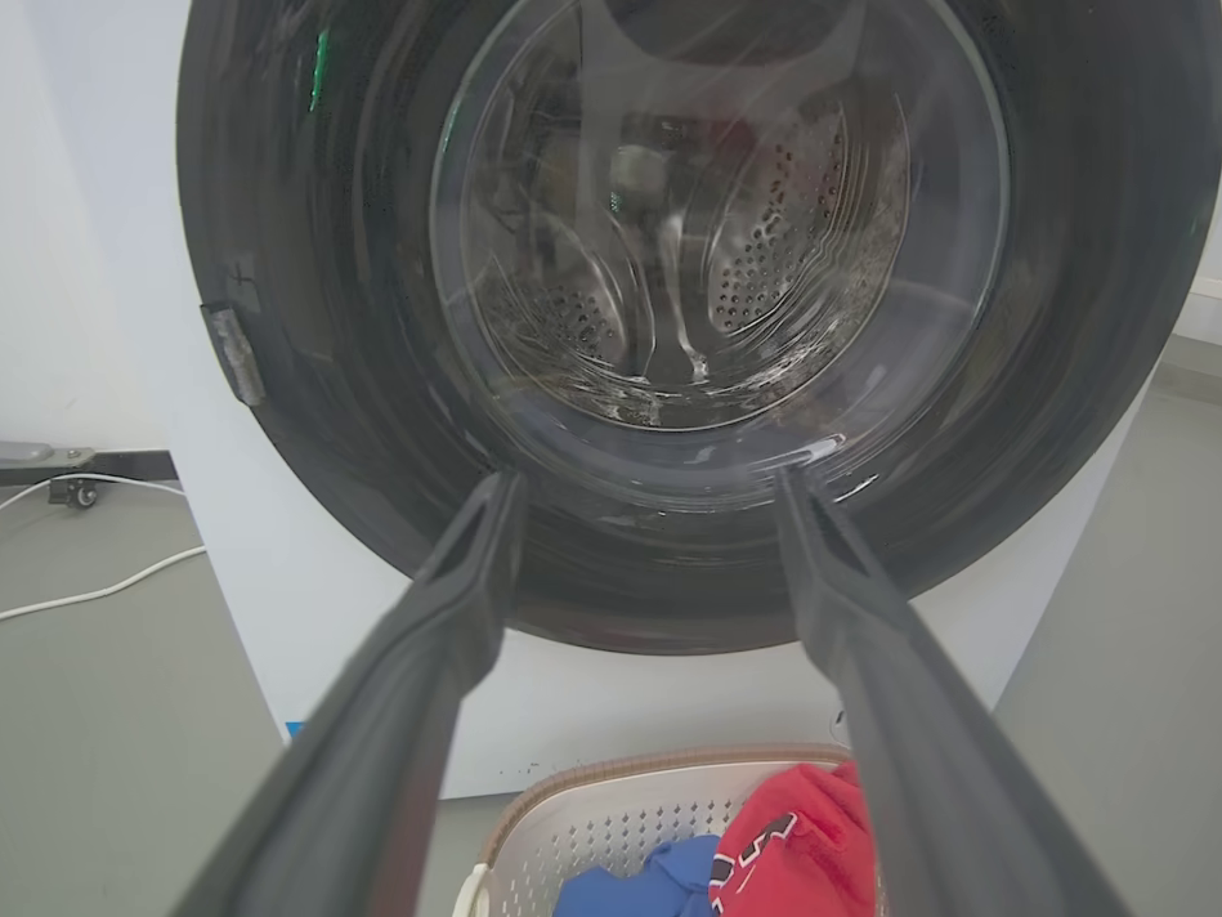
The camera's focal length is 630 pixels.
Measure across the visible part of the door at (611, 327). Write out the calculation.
Physical size ~ 48.5 cm
Endpoints: (207, 327), (1172, 327)
Apparent size = 1172 - 207 = 965 px
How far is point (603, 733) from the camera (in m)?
0.509
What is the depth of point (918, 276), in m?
0.379
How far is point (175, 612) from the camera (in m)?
0.734
